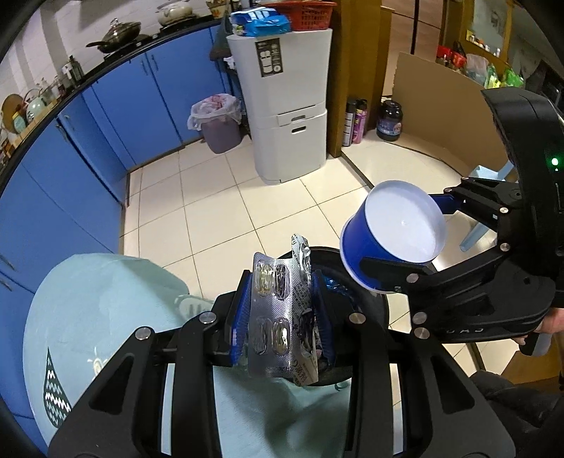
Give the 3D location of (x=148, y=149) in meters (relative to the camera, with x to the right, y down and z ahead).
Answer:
(-0.894, -0.515, 1.198)

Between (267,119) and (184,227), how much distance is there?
0.62 metres

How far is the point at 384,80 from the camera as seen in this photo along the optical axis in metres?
0.90

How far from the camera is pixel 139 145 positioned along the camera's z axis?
1.14m

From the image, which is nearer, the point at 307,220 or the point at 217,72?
the point at 307,220

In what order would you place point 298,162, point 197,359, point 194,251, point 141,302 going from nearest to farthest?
1. point 197,359
2. point 141,302
3. point 194,251
4. point 298,162

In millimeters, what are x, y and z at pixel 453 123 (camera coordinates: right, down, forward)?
(1010, -603, 871)

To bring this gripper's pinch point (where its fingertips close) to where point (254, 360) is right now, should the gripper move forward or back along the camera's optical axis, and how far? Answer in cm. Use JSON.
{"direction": "back", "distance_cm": 3.9}

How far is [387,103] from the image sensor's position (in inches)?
38.89

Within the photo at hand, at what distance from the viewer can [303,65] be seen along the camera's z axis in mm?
608

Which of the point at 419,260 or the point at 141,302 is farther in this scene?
the point at 141,302

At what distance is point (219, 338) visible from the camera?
6.9 centimetres

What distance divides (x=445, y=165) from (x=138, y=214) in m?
1.85

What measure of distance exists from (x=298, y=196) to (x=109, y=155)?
3.918 ft

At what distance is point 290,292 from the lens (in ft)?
0.35

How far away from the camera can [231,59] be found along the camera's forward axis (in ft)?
2.58

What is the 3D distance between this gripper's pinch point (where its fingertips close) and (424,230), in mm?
110

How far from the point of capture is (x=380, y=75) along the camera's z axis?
0.86 meters

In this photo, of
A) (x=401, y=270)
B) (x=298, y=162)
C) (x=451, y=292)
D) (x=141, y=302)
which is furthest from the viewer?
(x=298, y=162)

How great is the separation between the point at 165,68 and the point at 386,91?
1425 mm

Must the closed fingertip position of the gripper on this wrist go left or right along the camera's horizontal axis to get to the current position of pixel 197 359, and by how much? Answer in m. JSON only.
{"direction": "left", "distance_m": 0.025}

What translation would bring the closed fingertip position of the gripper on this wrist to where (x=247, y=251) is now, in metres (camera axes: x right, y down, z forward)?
(-0.140, 0.066, 0.747)

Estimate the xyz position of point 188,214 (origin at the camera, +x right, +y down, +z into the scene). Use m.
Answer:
(-0.460, -0.057, 1.010)

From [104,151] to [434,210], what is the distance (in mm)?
1484

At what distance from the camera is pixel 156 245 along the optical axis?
928 millimetres

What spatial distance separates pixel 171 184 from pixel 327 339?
128.6cm

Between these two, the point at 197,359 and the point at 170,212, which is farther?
the point at 170,212
